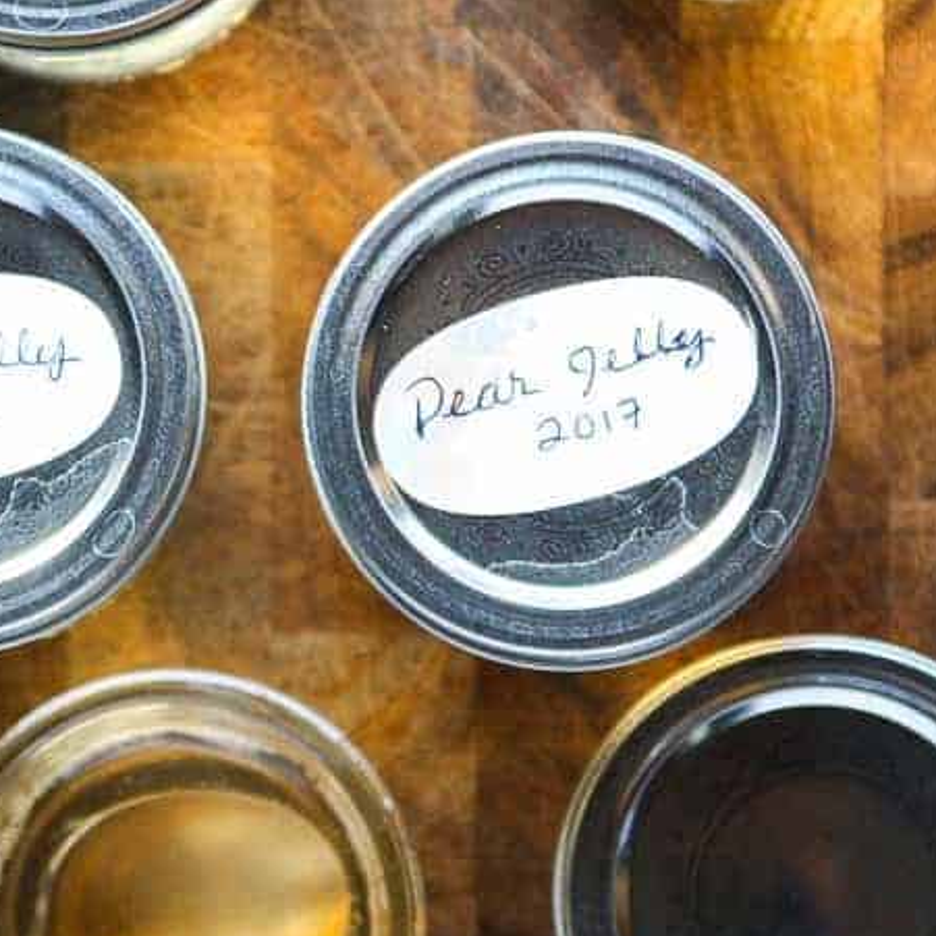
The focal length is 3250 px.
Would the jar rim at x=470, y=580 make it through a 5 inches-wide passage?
Yes
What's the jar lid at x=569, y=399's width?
Approximately 2.8 inches
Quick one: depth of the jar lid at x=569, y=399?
Approximately 17.3 inches
